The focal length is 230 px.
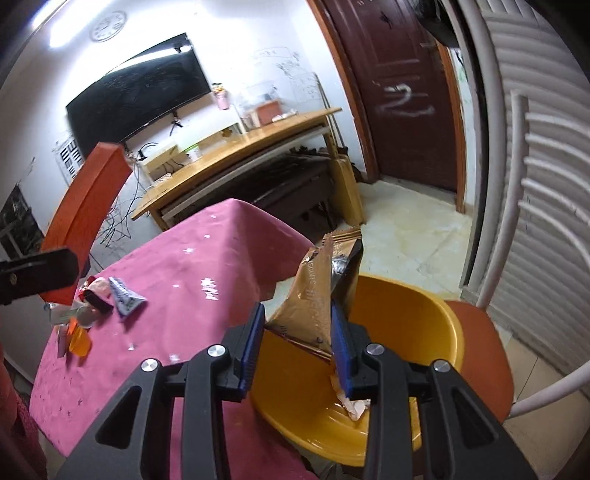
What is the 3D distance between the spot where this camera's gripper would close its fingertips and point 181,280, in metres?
0.156

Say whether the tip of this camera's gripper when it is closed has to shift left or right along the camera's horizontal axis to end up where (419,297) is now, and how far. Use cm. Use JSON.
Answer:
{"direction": "right", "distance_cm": 14.7}

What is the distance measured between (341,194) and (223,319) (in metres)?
1.310

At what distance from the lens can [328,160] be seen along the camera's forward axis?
4.115ft

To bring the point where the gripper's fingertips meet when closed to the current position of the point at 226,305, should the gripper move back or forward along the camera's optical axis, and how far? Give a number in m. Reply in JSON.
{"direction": "forward", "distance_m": 0.057}

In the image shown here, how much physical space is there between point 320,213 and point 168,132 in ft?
4.094

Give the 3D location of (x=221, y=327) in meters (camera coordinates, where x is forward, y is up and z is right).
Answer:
(0.168, -0.062, -0.061)

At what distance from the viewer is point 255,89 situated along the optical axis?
133.7 centimetres

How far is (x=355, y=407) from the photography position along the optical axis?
1.067 feet

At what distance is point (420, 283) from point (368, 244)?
1.363ft

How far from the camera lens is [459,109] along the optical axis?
0.822 m

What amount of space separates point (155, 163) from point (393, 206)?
1.683 meters

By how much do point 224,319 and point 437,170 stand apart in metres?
1.684

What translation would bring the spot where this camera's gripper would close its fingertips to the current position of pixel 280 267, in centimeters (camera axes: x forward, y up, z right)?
(28.9, 0.4, -3.1)

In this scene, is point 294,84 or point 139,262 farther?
point 294,84

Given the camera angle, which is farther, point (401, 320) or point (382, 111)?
point (382, 111)

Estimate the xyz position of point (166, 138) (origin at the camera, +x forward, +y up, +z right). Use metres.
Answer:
(1.232, 0.773, -0.899)

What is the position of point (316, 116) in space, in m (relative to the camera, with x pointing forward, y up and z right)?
(1.042, 0.709, 0.107)

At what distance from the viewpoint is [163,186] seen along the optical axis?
40.80 inches

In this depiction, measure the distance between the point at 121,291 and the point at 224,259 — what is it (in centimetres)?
14.5

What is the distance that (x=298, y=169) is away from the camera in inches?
49.01

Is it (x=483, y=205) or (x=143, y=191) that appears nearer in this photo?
(x=483, y=205)

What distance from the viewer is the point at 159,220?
902 mm

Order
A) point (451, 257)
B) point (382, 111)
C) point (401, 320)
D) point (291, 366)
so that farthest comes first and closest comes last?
point (382, 111) > point (451, 257) > point (291, 366) > point (401, 320)

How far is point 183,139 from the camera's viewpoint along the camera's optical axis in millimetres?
1284

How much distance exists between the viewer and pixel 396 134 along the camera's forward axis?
143.1 cm

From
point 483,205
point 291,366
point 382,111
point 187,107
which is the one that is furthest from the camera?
point 382,111
